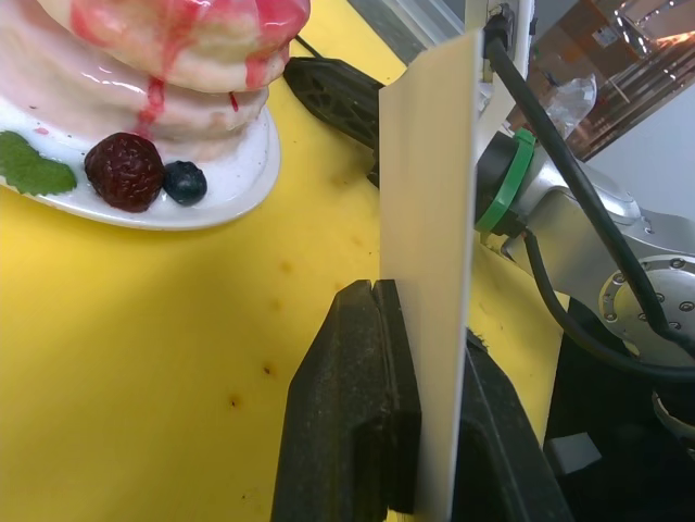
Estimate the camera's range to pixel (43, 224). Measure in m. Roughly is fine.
0.11

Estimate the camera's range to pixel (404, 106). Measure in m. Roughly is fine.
0.08

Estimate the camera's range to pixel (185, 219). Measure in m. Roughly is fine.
0.13

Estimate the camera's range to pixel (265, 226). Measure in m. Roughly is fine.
0.16

